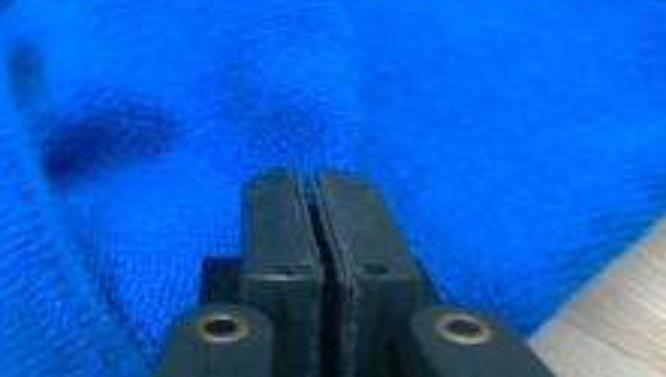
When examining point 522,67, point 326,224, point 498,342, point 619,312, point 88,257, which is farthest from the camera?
point 522,67

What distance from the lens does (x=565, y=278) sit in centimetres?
13.7

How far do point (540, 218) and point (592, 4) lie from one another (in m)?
0.085

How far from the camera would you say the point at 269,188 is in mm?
98

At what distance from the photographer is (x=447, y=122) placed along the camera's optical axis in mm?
173

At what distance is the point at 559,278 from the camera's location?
13.6cm

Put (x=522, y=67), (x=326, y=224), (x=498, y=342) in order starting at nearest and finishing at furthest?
1. (x=498, y=342)
2. (x=326, y=224)
3. (x=522, y=67)

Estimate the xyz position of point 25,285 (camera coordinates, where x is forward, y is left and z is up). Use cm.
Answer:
(11.7, 5.8, -1.8)

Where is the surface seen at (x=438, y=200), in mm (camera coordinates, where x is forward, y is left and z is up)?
(154, -23, -3)

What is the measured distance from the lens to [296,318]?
7.5cm

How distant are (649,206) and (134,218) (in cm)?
11.4

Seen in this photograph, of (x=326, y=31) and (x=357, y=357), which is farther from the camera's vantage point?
(x=326, y=31)

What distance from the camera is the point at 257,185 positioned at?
3.89 inches

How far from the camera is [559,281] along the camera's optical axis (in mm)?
136

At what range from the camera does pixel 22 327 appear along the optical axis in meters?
0.114

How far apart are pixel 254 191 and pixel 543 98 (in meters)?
0.106

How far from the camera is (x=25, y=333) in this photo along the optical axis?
11.3 centimetres

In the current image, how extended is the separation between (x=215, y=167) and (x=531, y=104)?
8.3 cm

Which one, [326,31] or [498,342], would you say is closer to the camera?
[498,342]

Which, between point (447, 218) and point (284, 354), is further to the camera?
point (447, 218)

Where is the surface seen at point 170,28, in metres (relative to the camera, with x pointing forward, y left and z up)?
(0.175, 0.045, 0.044)

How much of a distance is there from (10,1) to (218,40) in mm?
59

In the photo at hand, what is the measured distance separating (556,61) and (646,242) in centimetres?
5.2
